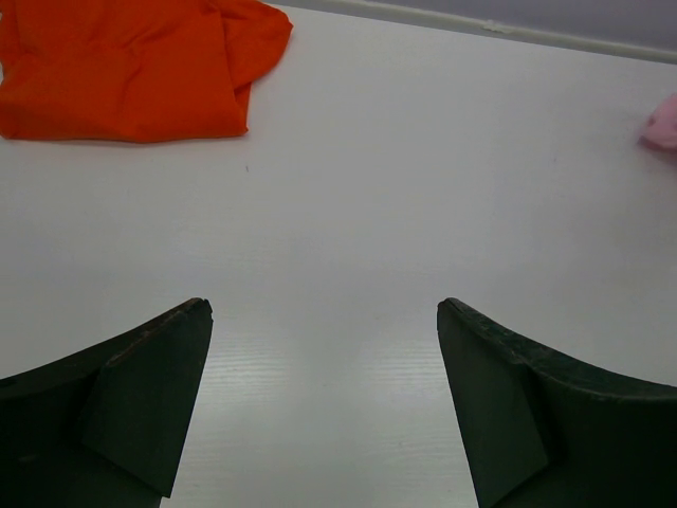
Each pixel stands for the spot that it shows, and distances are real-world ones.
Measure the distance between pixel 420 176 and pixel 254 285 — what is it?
0.217 meters

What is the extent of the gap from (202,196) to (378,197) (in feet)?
0.586

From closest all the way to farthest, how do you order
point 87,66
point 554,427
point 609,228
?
point 554,427 → point 87,66 → point 609,228

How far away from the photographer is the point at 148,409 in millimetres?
102

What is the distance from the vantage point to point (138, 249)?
379 millimetres

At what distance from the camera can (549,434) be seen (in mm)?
72

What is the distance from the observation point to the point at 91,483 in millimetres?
79

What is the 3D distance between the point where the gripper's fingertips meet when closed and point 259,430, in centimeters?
23.8

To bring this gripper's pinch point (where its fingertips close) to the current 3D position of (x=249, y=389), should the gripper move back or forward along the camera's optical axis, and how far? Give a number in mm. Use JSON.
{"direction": "forward", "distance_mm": 203}

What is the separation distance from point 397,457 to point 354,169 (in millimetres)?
284

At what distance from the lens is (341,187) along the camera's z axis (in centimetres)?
43.6

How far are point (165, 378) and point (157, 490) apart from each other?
0.028 metres

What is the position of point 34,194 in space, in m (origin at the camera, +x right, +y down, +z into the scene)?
(-0.286, -0.061, 0.381)

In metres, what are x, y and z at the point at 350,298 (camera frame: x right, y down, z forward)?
(0.009, 0.037, 0.395)

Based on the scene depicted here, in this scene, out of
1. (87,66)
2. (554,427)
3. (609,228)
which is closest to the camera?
(554,427)

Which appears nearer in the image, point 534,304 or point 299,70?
point 534,304

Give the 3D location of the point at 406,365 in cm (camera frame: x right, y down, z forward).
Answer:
(6.0, 9.7, 38.2)

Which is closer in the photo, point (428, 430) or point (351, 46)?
point (428, 430)

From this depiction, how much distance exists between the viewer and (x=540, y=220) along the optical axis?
0.464 m

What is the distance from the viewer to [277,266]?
1.296ft

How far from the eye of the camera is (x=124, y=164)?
0.406 meters

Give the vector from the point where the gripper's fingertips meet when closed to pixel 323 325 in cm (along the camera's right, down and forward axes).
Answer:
(-1.1, 4.4, 23.3)

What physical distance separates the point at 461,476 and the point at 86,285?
0.367 m

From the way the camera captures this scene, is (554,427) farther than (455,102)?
No

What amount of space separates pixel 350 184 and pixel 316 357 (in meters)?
0.183

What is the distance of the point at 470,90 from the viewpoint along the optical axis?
1.694 ft

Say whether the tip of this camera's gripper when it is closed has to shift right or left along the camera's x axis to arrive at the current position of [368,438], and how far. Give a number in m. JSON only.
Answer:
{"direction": "right", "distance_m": 0.029}
